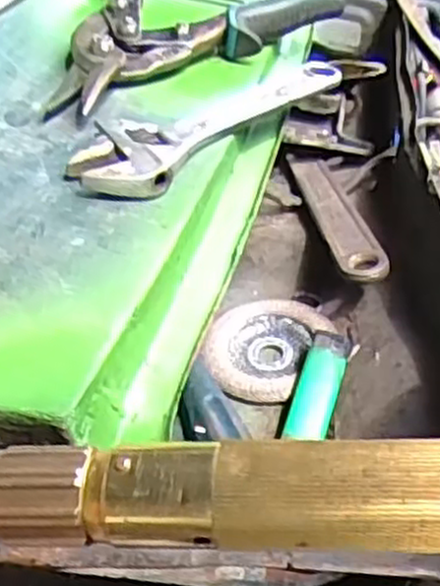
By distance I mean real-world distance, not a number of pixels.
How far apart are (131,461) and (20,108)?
0.817 ft

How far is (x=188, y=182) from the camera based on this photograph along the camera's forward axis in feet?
1.18

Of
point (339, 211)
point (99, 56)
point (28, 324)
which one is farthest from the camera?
point (339, 211)

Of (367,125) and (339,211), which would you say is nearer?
(339,211)

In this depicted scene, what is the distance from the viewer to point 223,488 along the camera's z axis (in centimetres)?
18.4

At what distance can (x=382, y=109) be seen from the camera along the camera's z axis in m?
0.62

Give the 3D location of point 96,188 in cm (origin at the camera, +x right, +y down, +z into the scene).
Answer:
(-5.1, -4.3, 33.8)

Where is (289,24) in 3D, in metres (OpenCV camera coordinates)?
(0.043, -0.163, 0.494)

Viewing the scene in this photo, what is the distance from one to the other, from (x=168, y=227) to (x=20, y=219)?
59mm

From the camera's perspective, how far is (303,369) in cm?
46.2

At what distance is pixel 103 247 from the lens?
31.6cm

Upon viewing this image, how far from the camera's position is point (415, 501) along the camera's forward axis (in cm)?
17.8

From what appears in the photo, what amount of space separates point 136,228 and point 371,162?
0.976 feet

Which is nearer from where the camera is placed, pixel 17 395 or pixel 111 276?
pixel 17 395

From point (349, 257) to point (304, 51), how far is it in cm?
16.1

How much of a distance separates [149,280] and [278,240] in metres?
0.25

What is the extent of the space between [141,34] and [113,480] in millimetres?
302

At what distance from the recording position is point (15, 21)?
17.18 inches

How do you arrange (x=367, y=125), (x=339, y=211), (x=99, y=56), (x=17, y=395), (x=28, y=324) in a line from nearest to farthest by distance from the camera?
(x=17, y=395) → (x=28, y=324) → (x=99, y=56) → (x=339, y=211) → (x=367, y=125)

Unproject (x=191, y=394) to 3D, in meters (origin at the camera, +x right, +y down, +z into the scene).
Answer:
(-0.016, 0.056, 0.437)

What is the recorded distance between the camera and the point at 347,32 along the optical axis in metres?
0.80

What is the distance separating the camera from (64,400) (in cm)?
25.3

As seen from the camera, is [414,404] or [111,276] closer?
[111,276]
